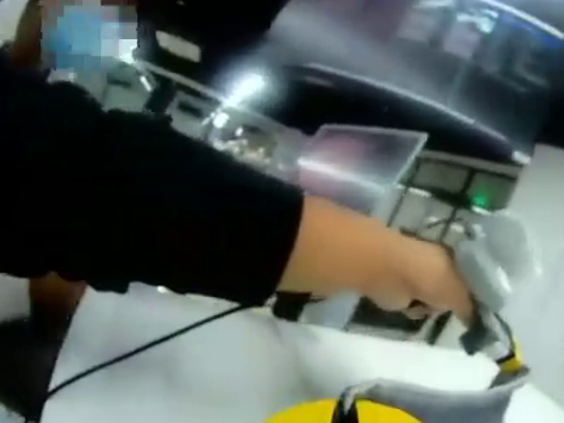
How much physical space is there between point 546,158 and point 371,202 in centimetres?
283.4

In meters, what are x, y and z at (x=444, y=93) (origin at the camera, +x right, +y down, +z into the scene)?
(0.263, -0.217, 0.428)

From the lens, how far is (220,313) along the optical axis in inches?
16.12

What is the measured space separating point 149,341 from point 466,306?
320 millimetres

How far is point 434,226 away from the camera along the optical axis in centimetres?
360.5

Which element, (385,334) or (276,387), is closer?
(276,387)

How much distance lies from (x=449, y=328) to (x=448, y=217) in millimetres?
1715

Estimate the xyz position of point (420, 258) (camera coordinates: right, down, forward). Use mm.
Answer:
(113, 36, 222)

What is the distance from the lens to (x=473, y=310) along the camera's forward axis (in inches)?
8.25

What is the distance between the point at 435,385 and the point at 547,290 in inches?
89.06

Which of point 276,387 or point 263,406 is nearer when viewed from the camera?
point 263,406

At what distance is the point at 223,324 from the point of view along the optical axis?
1.254 ft

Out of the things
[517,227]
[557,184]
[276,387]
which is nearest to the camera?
[517,227]

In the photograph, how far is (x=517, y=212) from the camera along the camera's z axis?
6.853 ft

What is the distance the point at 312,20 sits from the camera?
58.1cm

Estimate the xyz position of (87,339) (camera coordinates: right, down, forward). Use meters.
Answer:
(-0.200, 0.111, 0.228)

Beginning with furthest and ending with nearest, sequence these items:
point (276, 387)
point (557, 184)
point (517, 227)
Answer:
point (557, 184), point (276, 387), point (517, 227)

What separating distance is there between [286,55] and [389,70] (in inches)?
9.45

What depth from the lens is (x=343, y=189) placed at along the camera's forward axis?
0.51 m

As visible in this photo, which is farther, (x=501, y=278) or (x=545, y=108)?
(x=545, y=108)

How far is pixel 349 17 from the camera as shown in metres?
0.53

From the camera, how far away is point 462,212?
3.30 meters

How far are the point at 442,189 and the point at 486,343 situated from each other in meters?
4.06
